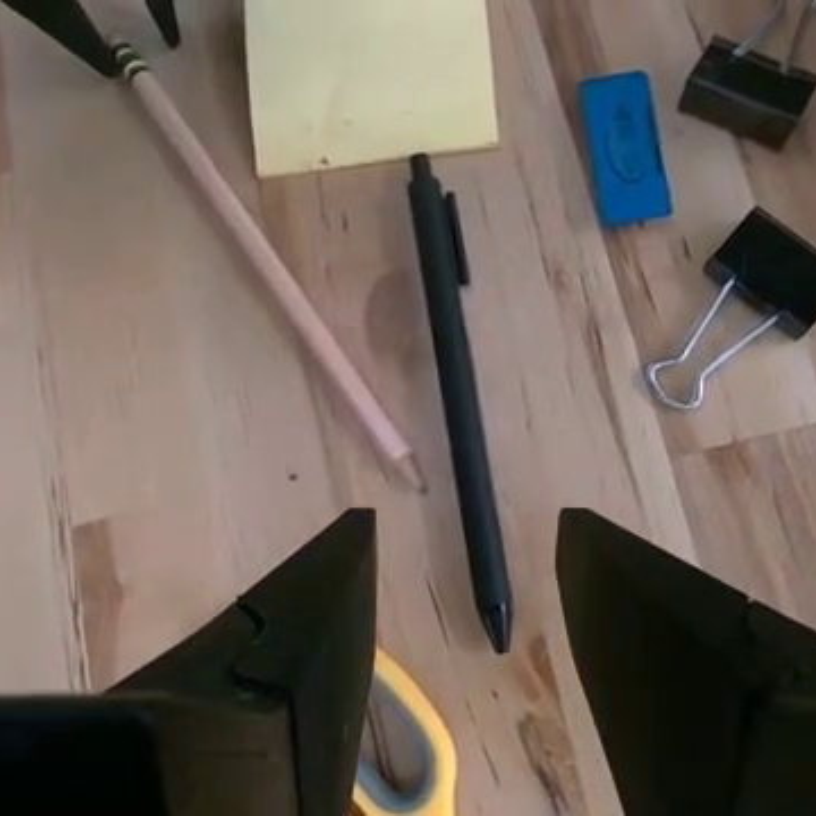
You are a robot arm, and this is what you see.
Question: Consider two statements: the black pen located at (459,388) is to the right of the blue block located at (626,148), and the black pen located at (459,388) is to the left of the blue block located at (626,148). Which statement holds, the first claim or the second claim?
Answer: The second claim

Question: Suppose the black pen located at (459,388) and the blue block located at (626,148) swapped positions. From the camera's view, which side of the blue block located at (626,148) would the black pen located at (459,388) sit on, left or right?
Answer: Right

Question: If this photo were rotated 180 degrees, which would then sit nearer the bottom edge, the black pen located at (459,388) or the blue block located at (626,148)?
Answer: The blue block

